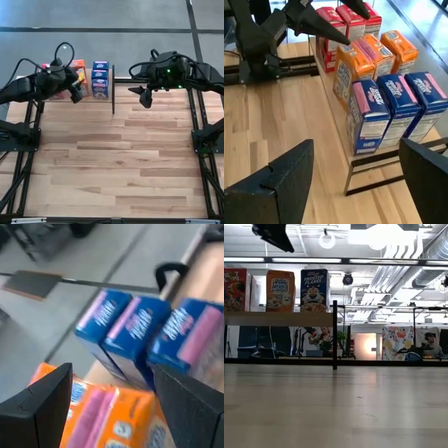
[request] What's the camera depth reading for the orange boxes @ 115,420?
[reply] Approximately 0.15 meters.
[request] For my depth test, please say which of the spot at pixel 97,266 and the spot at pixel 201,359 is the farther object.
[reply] The spot at pixel 97,266.
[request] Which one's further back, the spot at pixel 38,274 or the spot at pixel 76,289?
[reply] The spot at pixel 38,274.
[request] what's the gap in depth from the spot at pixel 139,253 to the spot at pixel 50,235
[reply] Approximately 1.27 meters.
